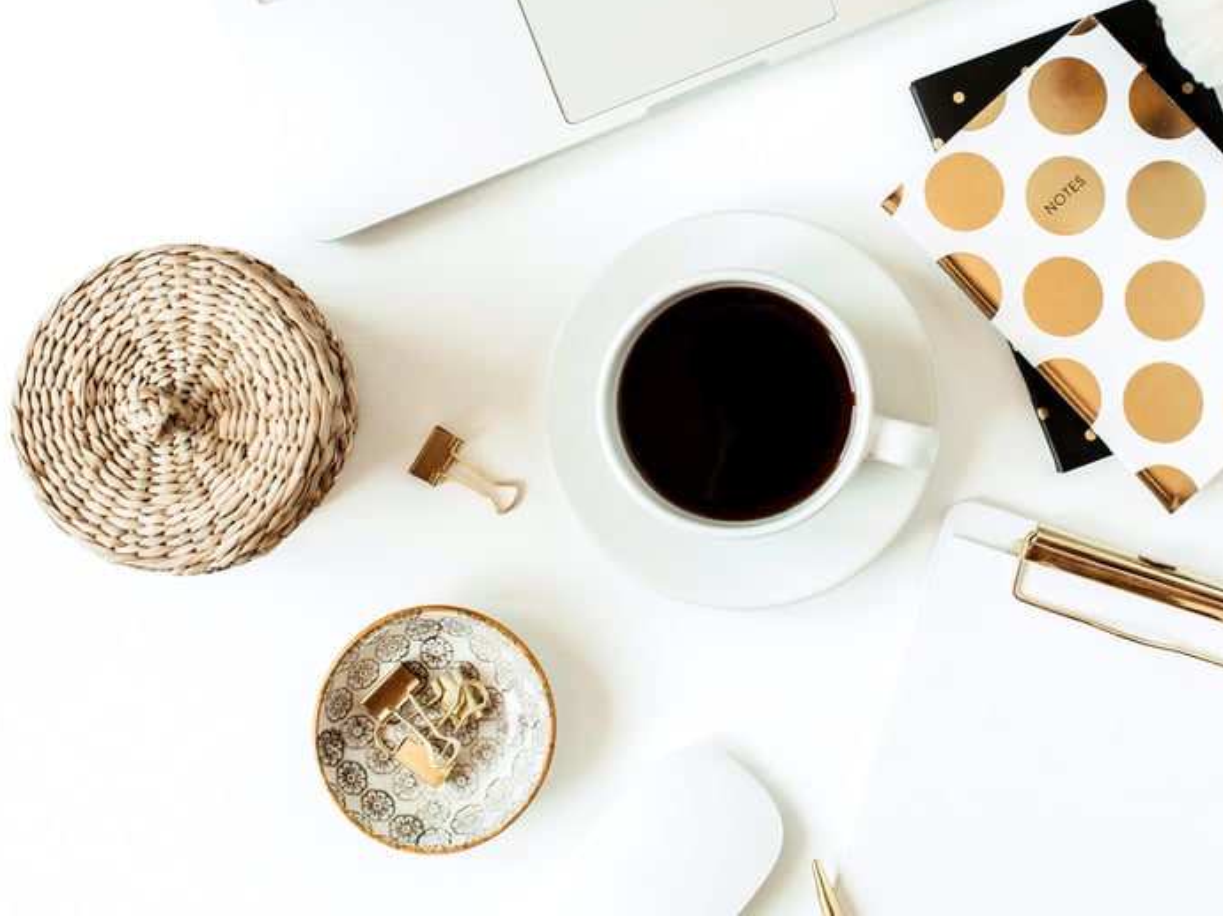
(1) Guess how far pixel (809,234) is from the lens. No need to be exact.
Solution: 29 inches.
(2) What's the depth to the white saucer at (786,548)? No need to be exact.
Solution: 29 inches.
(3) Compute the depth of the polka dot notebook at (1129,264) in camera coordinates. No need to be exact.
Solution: 29 inches.
